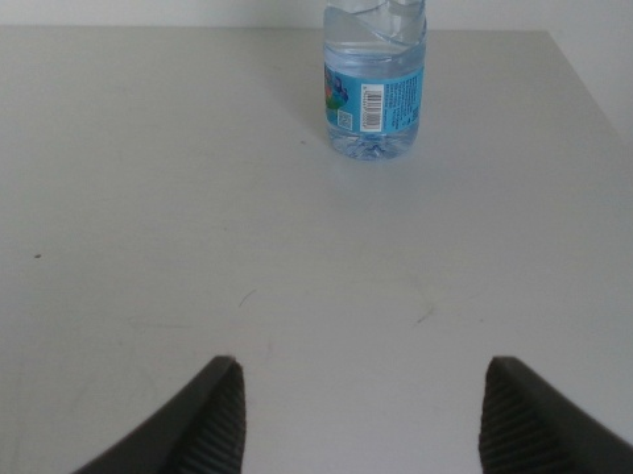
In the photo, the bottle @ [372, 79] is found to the right of the gripper.
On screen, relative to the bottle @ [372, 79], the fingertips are lower.
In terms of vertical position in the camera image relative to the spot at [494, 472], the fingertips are further up.
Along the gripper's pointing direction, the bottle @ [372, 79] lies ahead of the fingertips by 28 cm.
